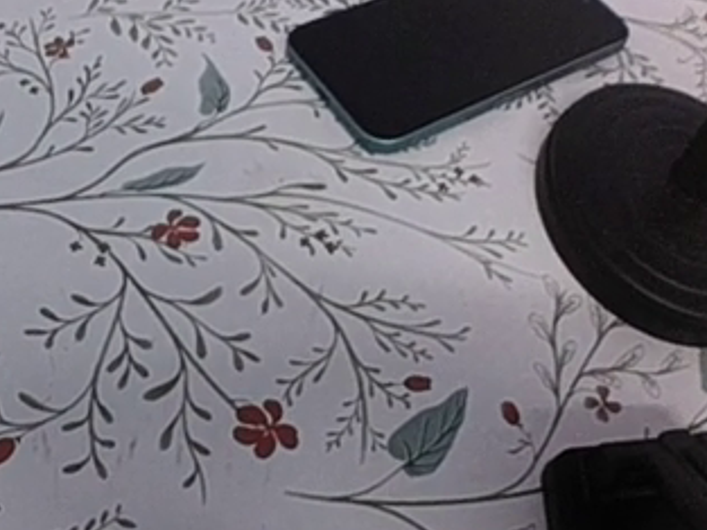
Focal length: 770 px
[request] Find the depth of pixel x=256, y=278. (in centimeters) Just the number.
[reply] 24.9
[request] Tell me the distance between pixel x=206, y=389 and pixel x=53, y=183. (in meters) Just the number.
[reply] 0.096
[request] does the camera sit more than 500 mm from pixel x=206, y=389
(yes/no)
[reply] No
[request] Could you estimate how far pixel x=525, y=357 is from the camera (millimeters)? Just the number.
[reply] 247
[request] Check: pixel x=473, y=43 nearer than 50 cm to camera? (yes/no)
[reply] Yes
